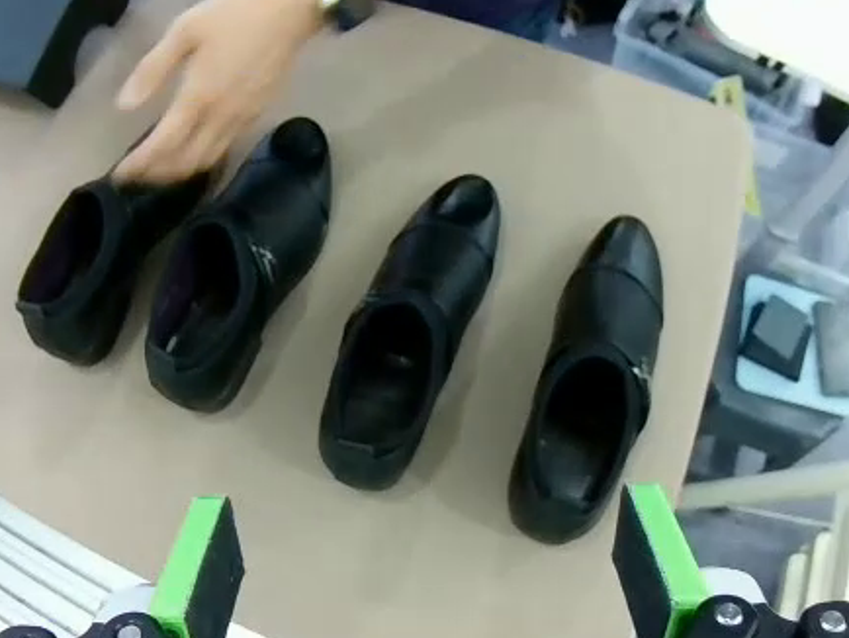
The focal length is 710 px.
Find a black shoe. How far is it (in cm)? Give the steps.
Pixel: (402, 339)
Edge pixels: (360, 307), (457, 349)
Span in pixels = sqrt((457 - 360)^2 + (349 - 307)^2) = 106 px
Physical span: about 7.3 cm
Distance from the camera = focal length * physical span / span in pixels = 710 * 7.3 / 106 = 48.9 cm
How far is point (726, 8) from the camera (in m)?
0.728
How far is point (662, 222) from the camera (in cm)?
60.8
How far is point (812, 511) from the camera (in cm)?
126.6
